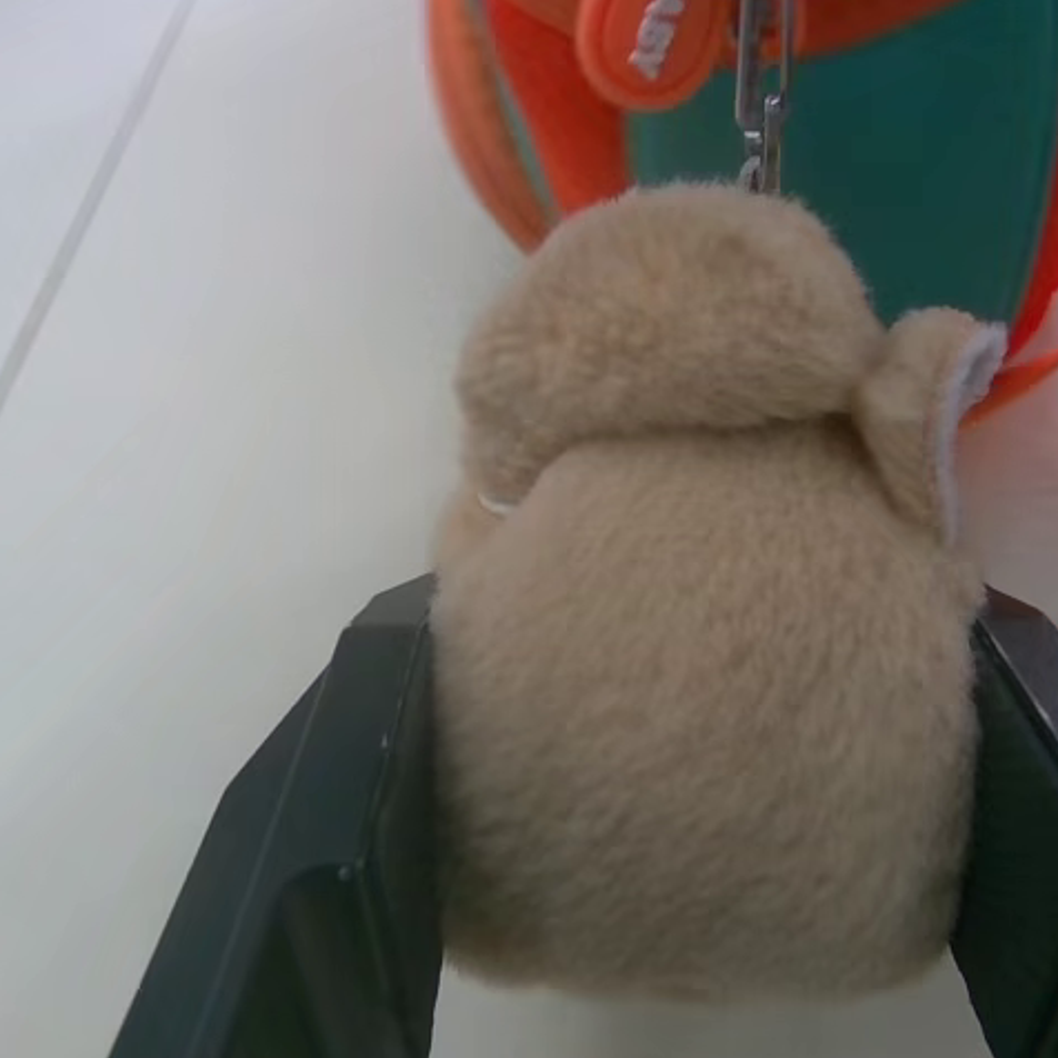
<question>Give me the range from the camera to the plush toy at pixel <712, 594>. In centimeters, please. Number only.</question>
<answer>6.8</answer>
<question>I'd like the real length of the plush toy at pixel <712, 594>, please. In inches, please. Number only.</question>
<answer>2.7</answer>
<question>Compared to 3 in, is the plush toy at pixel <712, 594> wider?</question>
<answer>No</answer>
